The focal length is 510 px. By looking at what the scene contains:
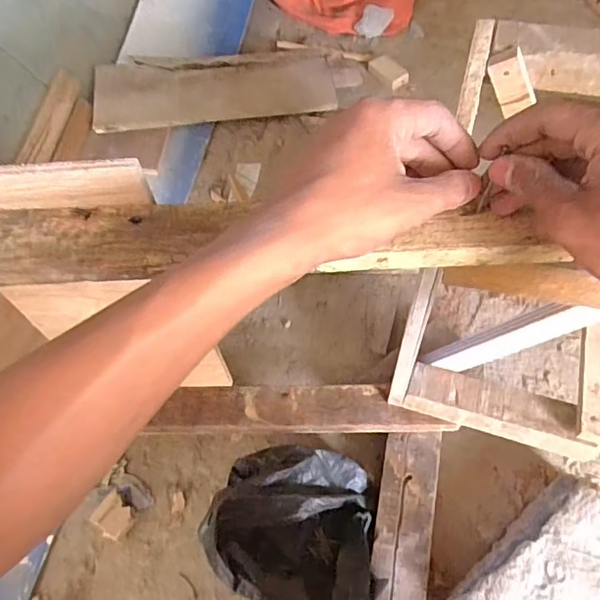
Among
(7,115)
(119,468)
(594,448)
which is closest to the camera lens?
(594,448)

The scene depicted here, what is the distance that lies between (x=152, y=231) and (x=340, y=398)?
332mm

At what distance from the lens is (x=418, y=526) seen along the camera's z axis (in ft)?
1.746

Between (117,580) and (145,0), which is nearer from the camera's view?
(117,580)

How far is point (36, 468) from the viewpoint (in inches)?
8.11

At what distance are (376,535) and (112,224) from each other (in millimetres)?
411

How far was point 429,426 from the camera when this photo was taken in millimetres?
574

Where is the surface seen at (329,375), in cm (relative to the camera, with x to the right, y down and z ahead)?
(3.9, 9.9, 66.9)

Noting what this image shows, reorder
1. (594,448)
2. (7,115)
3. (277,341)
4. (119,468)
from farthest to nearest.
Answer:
(7,115)
(277,341)
(119,468)
(594,448)

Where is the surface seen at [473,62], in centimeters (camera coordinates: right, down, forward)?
(15.0, -20.5, 43.9)

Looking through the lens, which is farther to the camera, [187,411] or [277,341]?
[277,341]

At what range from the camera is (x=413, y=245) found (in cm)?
30.9

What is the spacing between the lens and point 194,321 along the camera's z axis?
231mm

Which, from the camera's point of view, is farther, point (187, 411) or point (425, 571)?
point (187, 411)

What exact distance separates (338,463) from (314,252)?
0.376 metres

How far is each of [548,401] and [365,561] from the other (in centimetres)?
24.8

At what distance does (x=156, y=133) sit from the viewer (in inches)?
34.49

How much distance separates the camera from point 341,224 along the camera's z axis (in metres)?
0.250

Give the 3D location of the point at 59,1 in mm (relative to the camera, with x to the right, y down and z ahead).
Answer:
(-437, -541, 920)

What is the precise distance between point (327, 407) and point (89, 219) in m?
0.345

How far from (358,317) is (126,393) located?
1.674ft

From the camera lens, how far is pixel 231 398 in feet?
1.910

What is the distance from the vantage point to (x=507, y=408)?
528 mm
